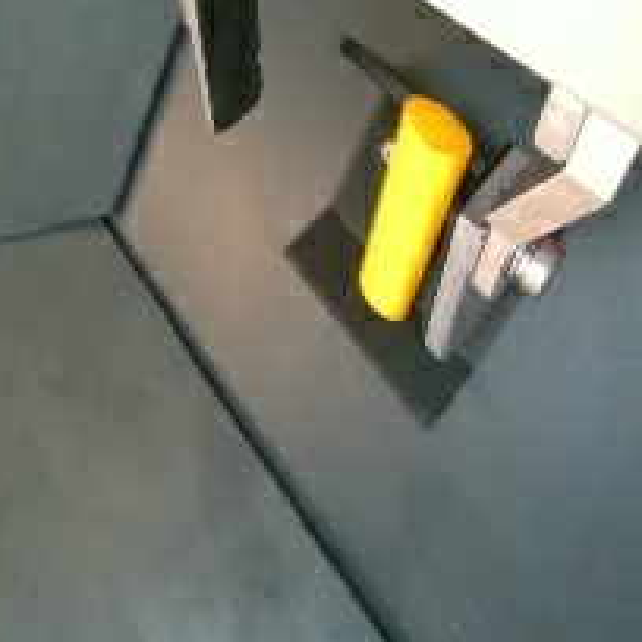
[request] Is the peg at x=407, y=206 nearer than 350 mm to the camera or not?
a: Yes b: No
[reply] a
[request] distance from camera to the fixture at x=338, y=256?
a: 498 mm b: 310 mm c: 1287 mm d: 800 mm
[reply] b
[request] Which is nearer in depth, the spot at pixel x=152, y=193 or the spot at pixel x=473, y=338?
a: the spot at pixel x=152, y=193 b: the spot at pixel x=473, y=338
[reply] b
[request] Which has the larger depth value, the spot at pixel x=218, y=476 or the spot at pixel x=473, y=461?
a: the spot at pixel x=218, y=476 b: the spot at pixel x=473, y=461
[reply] a
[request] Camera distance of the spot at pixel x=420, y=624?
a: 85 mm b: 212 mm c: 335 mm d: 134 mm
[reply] c
